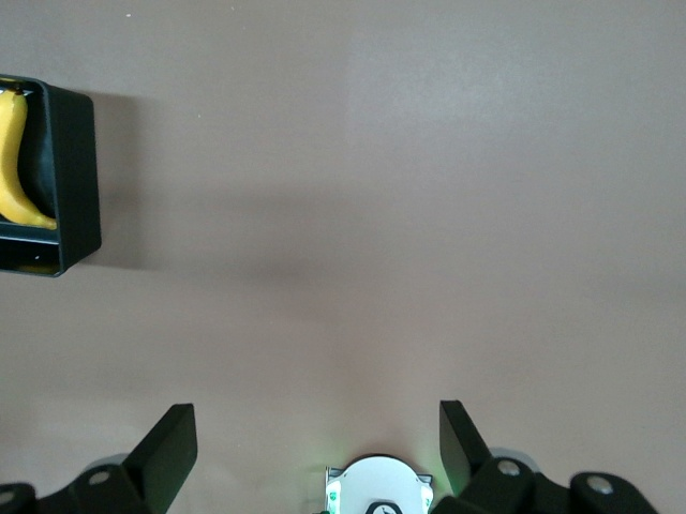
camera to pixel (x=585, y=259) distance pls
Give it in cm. around 61.0 centimetres
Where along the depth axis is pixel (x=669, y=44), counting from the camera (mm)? around 526 millimetres
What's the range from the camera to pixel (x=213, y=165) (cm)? around 59.2 centimetres
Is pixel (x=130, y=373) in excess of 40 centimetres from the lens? yes
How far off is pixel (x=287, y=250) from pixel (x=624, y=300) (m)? around 0.516 metres
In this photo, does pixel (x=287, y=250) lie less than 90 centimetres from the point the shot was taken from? yes
